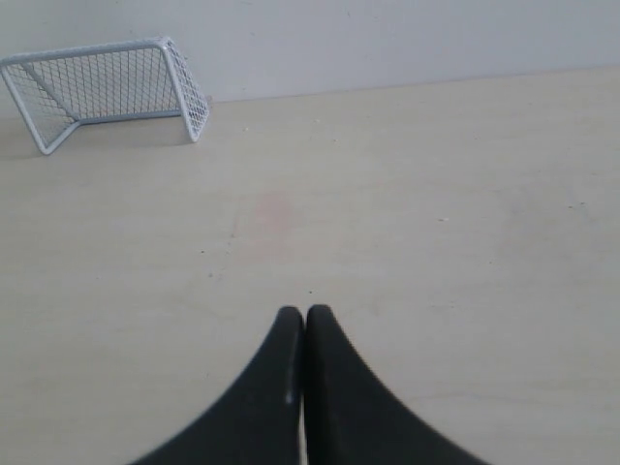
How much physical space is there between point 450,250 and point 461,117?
0.236 m

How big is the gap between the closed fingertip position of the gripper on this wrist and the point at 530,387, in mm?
218

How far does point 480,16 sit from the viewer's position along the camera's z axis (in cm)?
58.8

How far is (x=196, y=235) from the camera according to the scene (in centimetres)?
44.1

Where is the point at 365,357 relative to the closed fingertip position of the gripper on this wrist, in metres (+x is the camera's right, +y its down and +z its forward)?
(0.038, 0.063, 0.193)

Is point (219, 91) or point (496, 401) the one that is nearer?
point (496, 401)

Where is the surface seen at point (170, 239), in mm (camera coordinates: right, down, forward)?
(-128, 25, 441)

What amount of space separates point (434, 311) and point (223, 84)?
46.5 centimetres

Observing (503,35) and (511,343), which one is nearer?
(511,343)

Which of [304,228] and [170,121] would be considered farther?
[170,121]

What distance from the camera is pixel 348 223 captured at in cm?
42.7

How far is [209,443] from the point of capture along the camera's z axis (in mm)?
63

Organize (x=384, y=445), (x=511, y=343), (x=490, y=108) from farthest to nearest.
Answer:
(x=490, y=108), (x=511, y=343), (x=384, y=445)

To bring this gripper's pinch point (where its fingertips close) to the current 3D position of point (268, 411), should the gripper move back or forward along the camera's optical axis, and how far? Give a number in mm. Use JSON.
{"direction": "back", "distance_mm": 48}

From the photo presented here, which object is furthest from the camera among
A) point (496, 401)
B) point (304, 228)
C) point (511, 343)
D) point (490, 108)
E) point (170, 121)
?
point (170, 121)

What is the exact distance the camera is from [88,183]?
54.5 cm

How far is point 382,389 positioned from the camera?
0.080 m

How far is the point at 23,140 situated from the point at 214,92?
26.9 cm

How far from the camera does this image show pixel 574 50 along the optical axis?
606mm

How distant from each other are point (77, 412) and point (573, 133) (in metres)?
0.507

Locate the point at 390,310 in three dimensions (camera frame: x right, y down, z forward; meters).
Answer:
(0.059, 0.070, 0.342)

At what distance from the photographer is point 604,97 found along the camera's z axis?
55.0cm

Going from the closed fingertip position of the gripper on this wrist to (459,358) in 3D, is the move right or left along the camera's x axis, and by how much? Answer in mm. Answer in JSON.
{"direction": "right", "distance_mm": 96}

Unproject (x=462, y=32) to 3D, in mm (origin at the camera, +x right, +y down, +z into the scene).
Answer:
(192, -225, 602)

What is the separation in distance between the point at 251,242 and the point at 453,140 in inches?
9.90

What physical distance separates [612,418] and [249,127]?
0.478 m

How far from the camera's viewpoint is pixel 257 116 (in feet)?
2.080
